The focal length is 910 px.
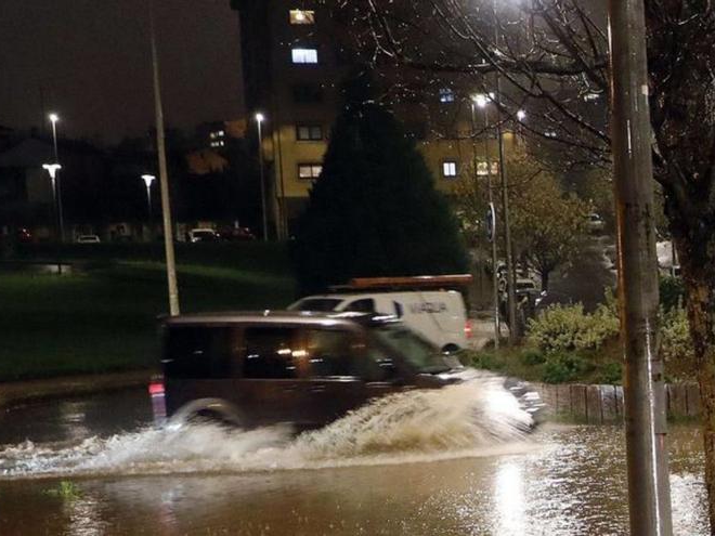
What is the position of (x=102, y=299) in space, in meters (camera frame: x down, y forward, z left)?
(1.36, 39.84, 11.04)

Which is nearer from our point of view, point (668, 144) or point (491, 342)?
point (668, 144)

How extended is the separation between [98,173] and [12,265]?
3498 cm

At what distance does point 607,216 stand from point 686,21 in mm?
44608

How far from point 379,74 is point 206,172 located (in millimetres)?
71785

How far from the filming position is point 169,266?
2267 cm

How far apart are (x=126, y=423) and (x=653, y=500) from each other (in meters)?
13.3

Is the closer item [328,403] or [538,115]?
[538,115]

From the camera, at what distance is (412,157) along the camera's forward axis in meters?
35.6

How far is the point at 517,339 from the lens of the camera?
22.9 meters

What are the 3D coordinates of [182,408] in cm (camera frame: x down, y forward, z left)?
(183, 1192, 227)

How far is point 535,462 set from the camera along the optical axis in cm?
1026

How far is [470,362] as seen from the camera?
678 inches

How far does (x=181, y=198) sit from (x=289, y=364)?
223 feet

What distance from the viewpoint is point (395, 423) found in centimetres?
1120

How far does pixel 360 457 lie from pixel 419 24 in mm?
5773

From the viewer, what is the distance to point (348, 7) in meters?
8.53

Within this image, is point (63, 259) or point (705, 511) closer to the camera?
point (705, 511)

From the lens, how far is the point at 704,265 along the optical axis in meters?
5.93

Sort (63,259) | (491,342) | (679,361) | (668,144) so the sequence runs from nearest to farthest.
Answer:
(668,144) < (679,361) < (491,342) < (63,259)

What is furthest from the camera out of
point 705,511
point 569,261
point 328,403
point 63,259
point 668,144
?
point 63,259

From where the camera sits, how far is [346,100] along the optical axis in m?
35.7

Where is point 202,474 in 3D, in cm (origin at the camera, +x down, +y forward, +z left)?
(247, 1092, 185)
